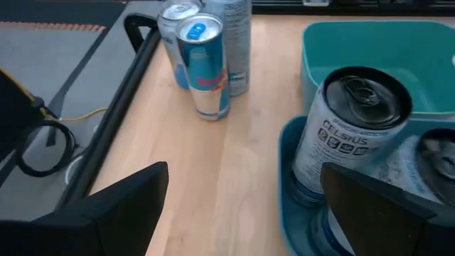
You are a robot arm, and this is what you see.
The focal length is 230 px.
the silver soda can at (x=360, y=109) longest dimension ... 11 cm.
the silver soda can at (x=360, y=109) real width ... 5 cm.
range to the teal tray at (x=296, y=215) ... 25 cm.
